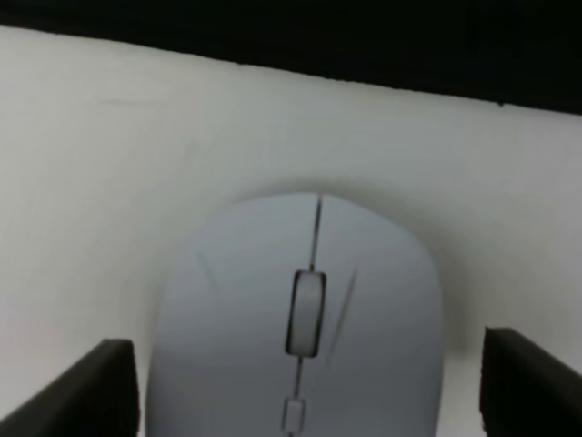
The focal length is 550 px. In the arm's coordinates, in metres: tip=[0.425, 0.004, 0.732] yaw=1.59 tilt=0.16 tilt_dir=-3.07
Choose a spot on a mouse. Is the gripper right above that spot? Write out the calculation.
Mouse: pixel (304, 320)
Spot straight below the gripper: (310, 362)
Gap right in the image ~ -0.001 m
Gap up in the image ~ 0.012 m
Image right, in the arm's axes = (cos(yaw), sin(yaw)) = (cos(1.59), sin(1.59)) = (-0.019, 1.000)
Image up, in the arm's axes = (-sin(yaw), cos(yaw)) = (-1.000, -0.019)
Move = gap right * image right + gap up * image up = -0.001 * (-0.019, 1.000) + 0.012 * (-1.000, -0.019) = (-0.012, -0.001) m
Goal = tip + move = (0.425, 0.004) + (-0.012, -0.001) = (0.413, 0.003) m
Length of the move = sqrt((-0.012)**2 + (-0.001)**2) = 0.012 m
Lined up (within 0.02 m)? 0.012 < 0.02, so yes
